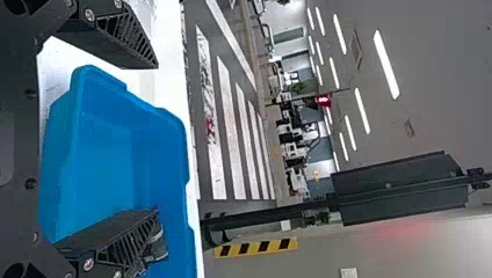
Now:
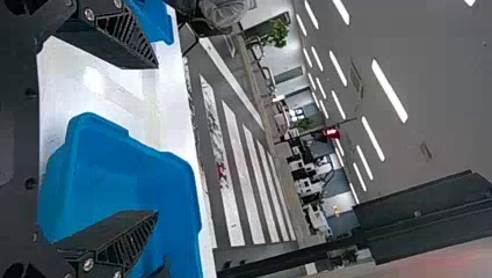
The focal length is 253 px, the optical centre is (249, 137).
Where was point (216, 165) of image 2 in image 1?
[205, 121]
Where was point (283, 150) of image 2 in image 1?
[274, 112]
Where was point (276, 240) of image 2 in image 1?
[257, 197]
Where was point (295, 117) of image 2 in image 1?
[289, 81]
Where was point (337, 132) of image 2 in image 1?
[328, 101]
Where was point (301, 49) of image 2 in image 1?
[305, 8]
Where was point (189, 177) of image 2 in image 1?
[181, 134]
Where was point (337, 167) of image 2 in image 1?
[323, 135]
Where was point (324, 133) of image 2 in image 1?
[315, 100]
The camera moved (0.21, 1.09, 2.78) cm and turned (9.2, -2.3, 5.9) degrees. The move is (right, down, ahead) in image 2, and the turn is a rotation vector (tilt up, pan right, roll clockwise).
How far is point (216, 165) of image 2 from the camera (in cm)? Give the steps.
Match in image 1: (205, 121)
Lens distortion: small
With the camera's turn undone = (205, 121) rotated by (-9.2, 2.3, -5.9) degrees = (216, 166)
Shift in y = 166 − 165 = 1 px, too small to triangulate
Depth by eye ≈ 288.0 cm
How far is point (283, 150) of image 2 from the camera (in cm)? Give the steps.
Match in image 1: (274, 112)
Lens distortion: small
With the camera's turn undone = (274, 112) rotated by (-9.2, 2.3, -5.9) degrees = (284, 150)
Shift in x = 284 − 283 = 1 px, too small to triangulate
Depth by eye ≈ 734.5 cm
